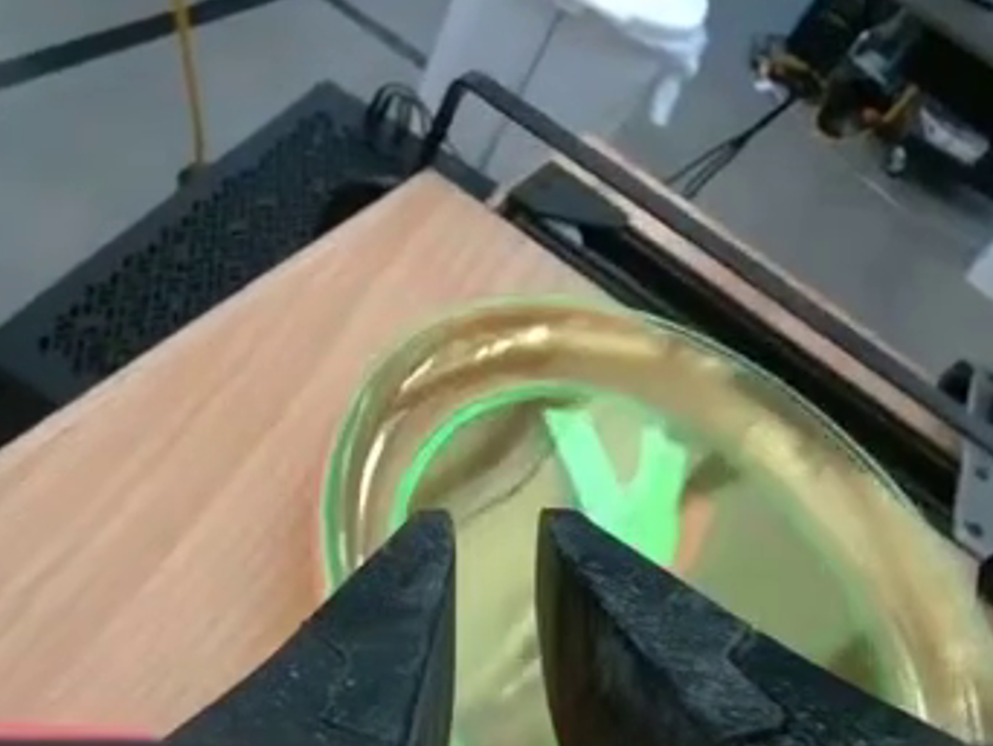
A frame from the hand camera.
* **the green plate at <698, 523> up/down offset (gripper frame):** down 4.4 centimetres
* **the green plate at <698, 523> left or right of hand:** right
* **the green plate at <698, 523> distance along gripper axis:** 9.5 centimetres
